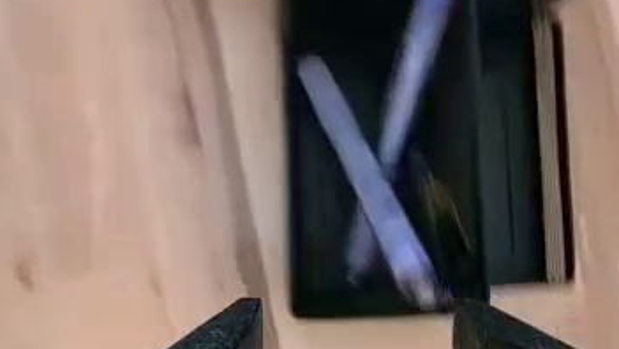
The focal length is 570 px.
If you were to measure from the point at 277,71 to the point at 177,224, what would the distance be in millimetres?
80

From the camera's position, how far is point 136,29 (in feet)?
0.848

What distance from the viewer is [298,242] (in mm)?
246

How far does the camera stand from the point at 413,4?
0.260 metres

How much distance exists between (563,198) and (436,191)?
56 millimetres

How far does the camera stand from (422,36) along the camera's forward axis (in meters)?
0.258

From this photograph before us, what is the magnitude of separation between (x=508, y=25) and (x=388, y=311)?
13.7 cm

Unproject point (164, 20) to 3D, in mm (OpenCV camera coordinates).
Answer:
(-64, -68, 259)

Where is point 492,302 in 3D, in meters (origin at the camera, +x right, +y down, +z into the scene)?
(0.079, 0.055, 0.242)

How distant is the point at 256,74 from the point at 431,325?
0.436ft

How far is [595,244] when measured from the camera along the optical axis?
0.245 m

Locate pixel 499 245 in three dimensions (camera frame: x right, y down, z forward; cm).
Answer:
(8.3, 3.1, 24.6)

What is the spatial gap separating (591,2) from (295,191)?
0.514 ft

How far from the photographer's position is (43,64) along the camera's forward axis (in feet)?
0.841

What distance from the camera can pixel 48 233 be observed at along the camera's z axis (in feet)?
0.807

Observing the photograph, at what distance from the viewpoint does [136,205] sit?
24.8 centimetres

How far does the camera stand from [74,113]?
9.97 inches

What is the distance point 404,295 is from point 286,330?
53mm
